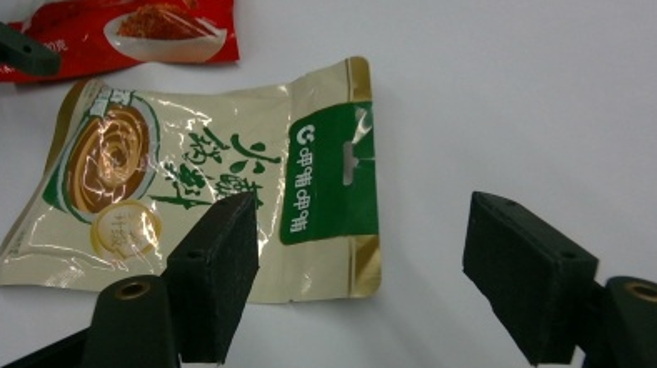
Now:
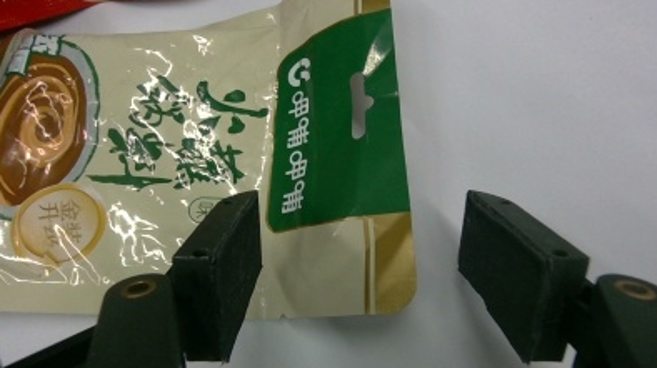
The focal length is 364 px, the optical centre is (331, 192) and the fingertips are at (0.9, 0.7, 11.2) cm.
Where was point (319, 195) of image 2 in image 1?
[318, 221]
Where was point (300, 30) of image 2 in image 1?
[308, 105]
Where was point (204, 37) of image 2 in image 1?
[236, 102]
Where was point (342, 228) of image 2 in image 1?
[333, 243]
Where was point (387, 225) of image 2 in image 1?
[364, 243]
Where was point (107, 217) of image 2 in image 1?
[162, 226]
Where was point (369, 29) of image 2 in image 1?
[357, 112]
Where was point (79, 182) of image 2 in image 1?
[141, 199]
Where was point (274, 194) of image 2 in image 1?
[285, 219]
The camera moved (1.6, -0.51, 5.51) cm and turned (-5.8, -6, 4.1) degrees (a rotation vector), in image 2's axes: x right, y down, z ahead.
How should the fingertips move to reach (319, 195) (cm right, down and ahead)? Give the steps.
Same point in image 1: (318, 221)
Lens distortion: small
Without the rotation = (318, 221) rotated by (5.8, 6, -4.1) degrees = (357, 184)
Parallax in x = 357 - 319 = 38 px
Pixels from centre = 357 - 331 = 26 px
Depth = (focal length * move right - pixels from centre * move ahead) / parallax = (364 * 1.6 - 26 * 5.51) / 38 = (582.4 - 143.26) / 38 = 439.14 / 38 = 11.6 cm
Right of the camera = (x - centre x) * depth / focal length = (319 - 331) * 11.6 / 364 = -0.4 cm
Down from the camera = (y - centre y) * depth / focal length = (195 - 192) * 11.6 / 364 = 0.1 cm
Offset = (right, down, depth) - fingertips = (-0.4, 0.1, 11.6) - (0.9, 0.7, 11.2) = (-1.3, -0.6, 0.4) cm
Would closing now pinch that exact spot? maybe
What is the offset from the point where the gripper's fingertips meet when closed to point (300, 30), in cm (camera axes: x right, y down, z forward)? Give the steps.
Same point in image 1: (308, 105)
Lens distortion: small
Without the rotation = (308, 105) rotated by (5.8, 6, -4.1) degrees = (338, 66)
Parallax in x = 338 - 300 = 38 px
Pixels from centre = 338 - 331 = 7 px
Depth = (focal length * move right - pixels from centre * move ahead) / parallax = (364 * 1.6 - 7 * 5.51) / 38 = (582.4 - 38.57) / 38 = 543.83 / 38 = 14.3 cm
Right of the camera = (x - centre x) * depth / focal length = (300 - 331) * 14.3 / 364 = -1.2 cm
Down from the camera = (y - centre y) * depth / focal length = (30 - 192) * 14.3 / 364 = -6.4 cm
Offset = (right, down, depth) - fingertips = (-1.2, -6.4, 14.3) - (0.9, 0.7, 11.2) = (-2.1, -7.1, 3.1) cm
Would closing now pinch that exact spot? no
